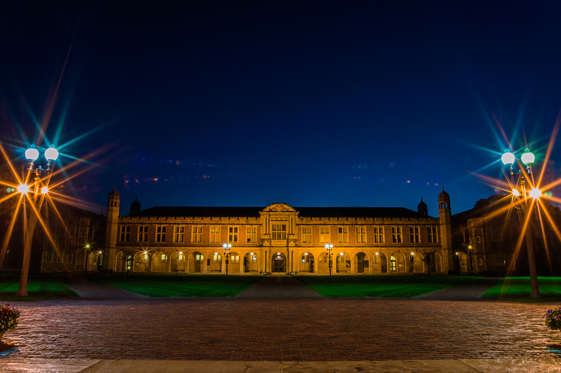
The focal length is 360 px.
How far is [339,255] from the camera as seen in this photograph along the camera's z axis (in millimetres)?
58750

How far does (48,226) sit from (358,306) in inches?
1815

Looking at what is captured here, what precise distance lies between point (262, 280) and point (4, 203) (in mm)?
25781

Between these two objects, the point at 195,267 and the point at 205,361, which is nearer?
the point at 205,361

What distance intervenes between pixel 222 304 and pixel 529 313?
11106 millimetres

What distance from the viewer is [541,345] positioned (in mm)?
7355

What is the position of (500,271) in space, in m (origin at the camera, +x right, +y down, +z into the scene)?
(29.46, 11.43, 48.59)

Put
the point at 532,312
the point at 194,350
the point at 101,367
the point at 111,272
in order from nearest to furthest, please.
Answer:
the point at 101,367 → the point at 194,350 → the point at 532,312 → the point at 111,272

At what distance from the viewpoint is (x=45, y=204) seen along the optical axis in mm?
45688

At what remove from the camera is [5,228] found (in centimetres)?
4003

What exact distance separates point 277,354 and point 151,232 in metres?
56.4

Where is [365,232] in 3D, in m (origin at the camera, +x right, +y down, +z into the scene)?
(13.84, 7.55, 59.00)

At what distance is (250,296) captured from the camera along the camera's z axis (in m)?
18.5

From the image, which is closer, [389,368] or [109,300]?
[389,368]

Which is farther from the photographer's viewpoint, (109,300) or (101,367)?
(109,300)

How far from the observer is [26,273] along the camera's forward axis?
16.9 meters

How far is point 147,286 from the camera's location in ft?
78.3

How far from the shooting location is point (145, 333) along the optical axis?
8.54 m

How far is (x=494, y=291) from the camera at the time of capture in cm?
2097

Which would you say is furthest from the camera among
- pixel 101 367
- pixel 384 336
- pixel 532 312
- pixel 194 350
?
pixel 532 312

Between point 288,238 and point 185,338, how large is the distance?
49458 millimetres

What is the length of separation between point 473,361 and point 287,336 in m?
3.79

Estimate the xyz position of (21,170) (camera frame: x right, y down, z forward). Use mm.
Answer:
(-23501, -1431, 32938)
